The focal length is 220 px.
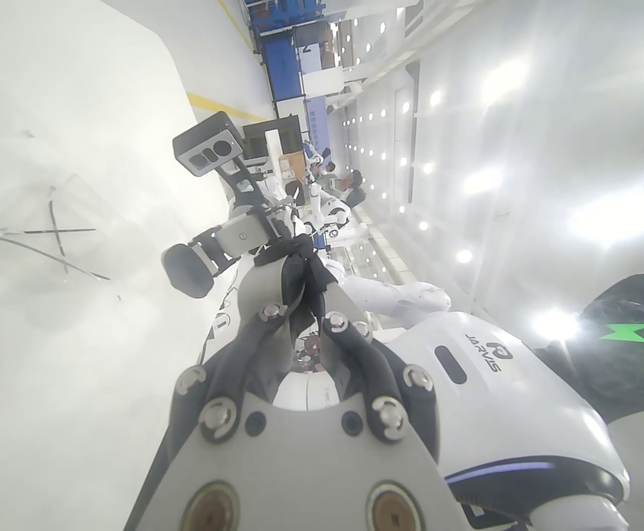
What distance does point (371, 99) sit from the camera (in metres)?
6.128

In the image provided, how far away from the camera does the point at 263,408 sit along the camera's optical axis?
63 millimetres

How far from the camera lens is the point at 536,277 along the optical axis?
12.624ft

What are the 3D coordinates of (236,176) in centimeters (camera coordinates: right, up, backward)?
(-9.4, 11.3, -29.0)

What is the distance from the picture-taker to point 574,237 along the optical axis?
327.3cm

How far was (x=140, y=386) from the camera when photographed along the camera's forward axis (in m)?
0.330

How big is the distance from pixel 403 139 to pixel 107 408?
707.5cm

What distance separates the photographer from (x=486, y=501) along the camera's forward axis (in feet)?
0.987

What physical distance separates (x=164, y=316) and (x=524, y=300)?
18.507 feet

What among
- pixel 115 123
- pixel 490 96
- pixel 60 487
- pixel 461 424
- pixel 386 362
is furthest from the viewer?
pixel 490 96

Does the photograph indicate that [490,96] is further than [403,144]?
No

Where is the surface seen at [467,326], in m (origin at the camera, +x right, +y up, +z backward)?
(0.296, -0.118, -0.423)

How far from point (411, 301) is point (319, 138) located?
6.234 meters

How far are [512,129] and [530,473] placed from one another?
5.129 meters

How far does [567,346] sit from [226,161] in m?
0.622

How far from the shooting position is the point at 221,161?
243 mm

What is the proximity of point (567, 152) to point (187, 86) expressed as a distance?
15.761ft

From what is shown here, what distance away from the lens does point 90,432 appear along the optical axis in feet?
0.846

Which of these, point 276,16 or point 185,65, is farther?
point 276,16

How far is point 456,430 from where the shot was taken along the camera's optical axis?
0.322m

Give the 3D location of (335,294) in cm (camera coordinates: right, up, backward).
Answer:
(1.3, -1.5, -11.0)

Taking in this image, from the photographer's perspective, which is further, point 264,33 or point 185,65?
point 264,33

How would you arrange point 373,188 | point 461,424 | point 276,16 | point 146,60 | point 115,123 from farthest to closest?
point 373,188
point 276,16
point 146,60
point 115,123
point 461,424
